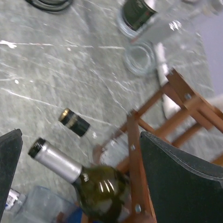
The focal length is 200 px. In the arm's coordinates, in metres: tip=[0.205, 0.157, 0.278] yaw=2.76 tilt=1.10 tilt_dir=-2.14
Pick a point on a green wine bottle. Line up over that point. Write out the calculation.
Green wine bottle: pixel (93, 181)
Going straight down, the gripper lands at: (51, 142)
Error right in the image ≈ 0.057 m
Error up in the image ≈ -0.050 m
Image right, in the arm's axes = (cos(yaw), sin(yaw)) = (cos(2.76), sin(2.76)) = (-0.928, 0.372)
Image up, in the arm's axes = (-sin(yaw), cos(yaw)) = (-0.372, -0.928)
Move = error right × image right + error up × image up = 0.057 × (-0.928, 0.372) + (-0.050) × (-0.372, -0.928) = (-0.034, 0.068) m
Target = tip + move = (0.205, 0.157) + (-0.034, 0.068) = (0.171, 0.225) m
Length of the move = √((-0.034)² + 0.068²) = 0.076 m
Lined up to begin with (within 0.02 m)? 0.076 ≥ 0.02, so no
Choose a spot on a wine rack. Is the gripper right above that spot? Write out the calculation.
Wine rack: pixel (133, 157)
Going straight down, the gripper lands at: (51, 142)
Error right in the image ≈ 0.116 m
Error up in the image ≈ -0.019 m
Image right, in the arm's axes = (cos(yaw), sin(yaw)) = (cos(2.76), sin(2.76)) = (-0.928, 0.372)
Image up, in the arm's axes = (-sin(yaw), cos(yaw)) = (-0.372, -0.928)
Move = error right × image right + error up × image up = 0.116 × (-0.928, 0.372) + (-0.019) × (-0.372, -0.928) = (-0.101, 0.061) m
Target = tip + move = (0.205, 0.157) + (-0.101, 0.061) = (0.104, 0.218) m
Length of the move = √((-0.101)² + 0.061²) = 0.118 m
Lined up (within 0.02 m)? 0.118 ≥ 0.02, so no
